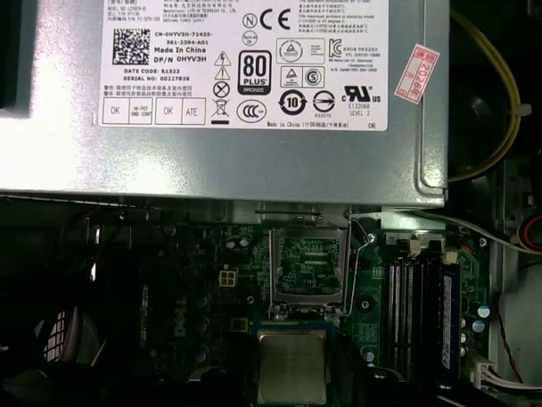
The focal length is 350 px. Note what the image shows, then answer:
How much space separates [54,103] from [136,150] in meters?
0.027

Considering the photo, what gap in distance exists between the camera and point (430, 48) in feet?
0.305

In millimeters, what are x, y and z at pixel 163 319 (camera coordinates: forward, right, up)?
(235, -72, -77)

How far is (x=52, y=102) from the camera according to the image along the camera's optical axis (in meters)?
0.097

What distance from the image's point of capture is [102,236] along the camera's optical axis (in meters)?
0.204

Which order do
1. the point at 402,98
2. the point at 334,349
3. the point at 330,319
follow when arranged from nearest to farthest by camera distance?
1. the point at 402,98
2. the point at 334,349
3. the point at 330,319

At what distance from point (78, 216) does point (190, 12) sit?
12.4 centimetres

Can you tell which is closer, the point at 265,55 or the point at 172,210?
the point at 265,55

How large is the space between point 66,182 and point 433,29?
107mm

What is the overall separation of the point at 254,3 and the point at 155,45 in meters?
0.029

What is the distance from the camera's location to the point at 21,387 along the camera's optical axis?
12.5 cm

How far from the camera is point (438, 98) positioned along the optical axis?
0.303 ft

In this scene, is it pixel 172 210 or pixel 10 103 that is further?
pixel 172 210

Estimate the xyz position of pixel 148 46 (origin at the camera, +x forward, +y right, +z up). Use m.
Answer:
(0.096, -0.033, 0.043)

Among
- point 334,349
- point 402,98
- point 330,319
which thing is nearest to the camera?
point 402,98

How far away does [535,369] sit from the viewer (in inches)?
9.17

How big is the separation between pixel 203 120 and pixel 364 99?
4.3 cm

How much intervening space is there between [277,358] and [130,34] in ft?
0.431

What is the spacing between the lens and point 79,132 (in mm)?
96

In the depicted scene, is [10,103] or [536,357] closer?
[10,103]

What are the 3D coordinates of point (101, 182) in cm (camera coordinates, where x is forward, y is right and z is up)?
(9.5, -4.6, 0.6)

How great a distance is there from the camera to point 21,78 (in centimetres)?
9.7

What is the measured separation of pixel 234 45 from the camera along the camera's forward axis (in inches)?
3.75
